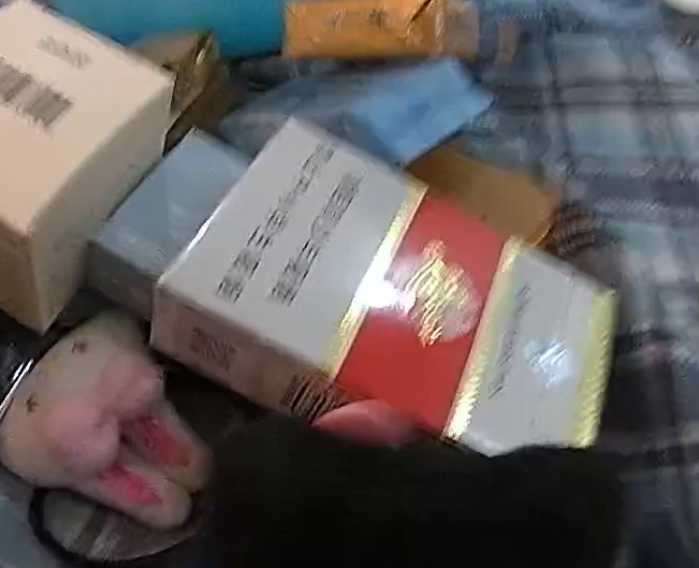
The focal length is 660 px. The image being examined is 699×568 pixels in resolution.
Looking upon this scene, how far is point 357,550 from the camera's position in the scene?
0.291 ft

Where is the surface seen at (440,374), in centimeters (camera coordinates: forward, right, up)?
(11.9, 1.7, -1.6)

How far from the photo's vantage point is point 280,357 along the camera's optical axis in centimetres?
11.3

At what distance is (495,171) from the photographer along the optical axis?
0.594 feet

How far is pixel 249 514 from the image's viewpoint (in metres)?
0.093

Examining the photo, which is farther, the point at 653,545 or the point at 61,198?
the point at 61,198

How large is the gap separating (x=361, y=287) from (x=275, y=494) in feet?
0.149

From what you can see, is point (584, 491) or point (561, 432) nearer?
point (584, 491)

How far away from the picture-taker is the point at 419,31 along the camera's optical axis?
17.8 cm

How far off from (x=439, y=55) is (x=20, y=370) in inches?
5.47

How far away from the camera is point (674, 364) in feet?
0.441

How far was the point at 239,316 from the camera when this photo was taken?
0.114 metres

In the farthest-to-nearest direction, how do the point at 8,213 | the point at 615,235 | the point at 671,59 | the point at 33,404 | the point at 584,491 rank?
the point at 671,59
the point at 615,235
the point at 33,404
the point at 8,213
the point at 584,491

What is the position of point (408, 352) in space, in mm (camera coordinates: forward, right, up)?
(119, 11, -12)

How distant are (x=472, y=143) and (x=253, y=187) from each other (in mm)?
85

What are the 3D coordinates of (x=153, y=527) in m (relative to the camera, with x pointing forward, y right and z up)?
(0.132, -0.044, -0.051)

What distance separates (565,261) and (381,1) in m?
0.092

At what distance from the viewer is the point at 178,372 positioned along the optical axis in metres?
0.154

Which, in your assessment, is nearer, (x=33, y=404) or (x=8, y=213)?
(x=8, y=213)

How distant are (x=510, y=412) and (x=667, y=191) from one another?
5.06 inches

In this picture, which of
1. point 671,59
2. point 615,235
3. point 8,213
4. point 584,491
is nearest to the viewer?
point 584,491

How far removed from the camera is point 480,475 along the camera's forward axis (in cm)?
9.0
